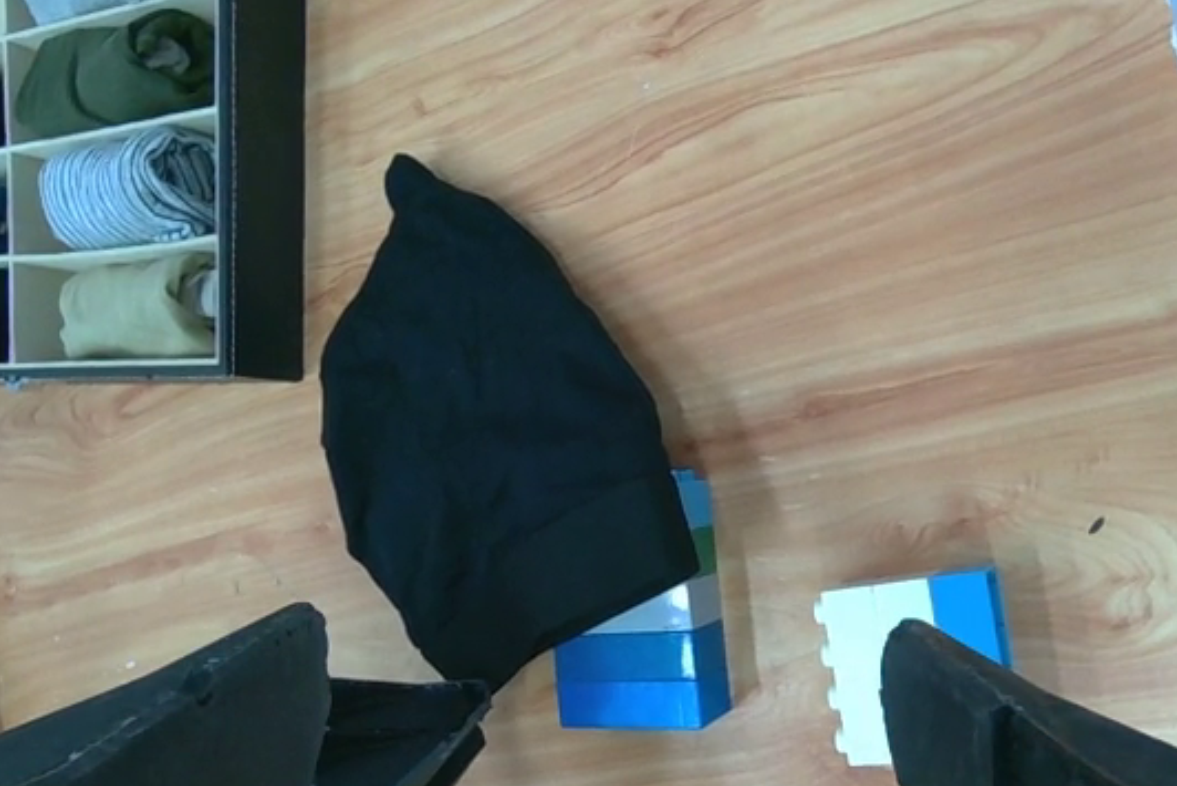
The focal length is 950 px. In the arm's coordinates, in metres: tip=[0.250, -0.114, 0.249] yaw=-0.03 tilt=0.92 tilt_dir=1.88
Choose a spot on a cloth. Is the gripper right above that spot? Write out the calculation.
Cloth: at (509, 505)
Where the gripper would land: (880, 548)
Offset right in the picture ≈ -0.139 m
Offset up in the picture ≈ 0.017 m
Picture right, in the arm's axes = (cos(yaw), sin(yaw)) = (cos(-0.03), sin(-0.03)) = (1.000, -0.030)
Picture up, in the arm's axes = (-sin(yaw), cos(yaw)) = (0.030, 1.000)
Move = offset right × picture right + offset up × picture up = -0.139 × (1.000, -0.030) + 0.017 × (0.030, 1.000) = (-0.138, 0.021) m
Target = tip + move = (0.250, -0.114) + (-0.138, 0.021) = (0.112, -0.093) m
Distance to move = √((-0.138)² + 0.021²) = 0.140 m
Lined up (within 0.02 m)? 0.140 ≥ 0.02, so no
